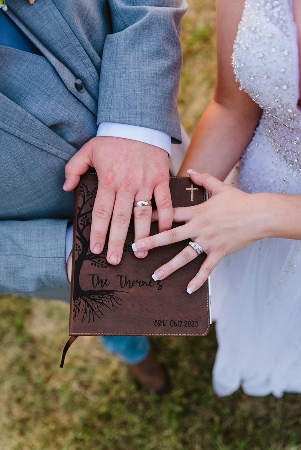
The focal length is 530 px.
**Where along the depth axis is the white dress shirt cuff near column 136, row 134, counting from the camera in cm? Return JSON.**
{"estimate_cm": 70.9}

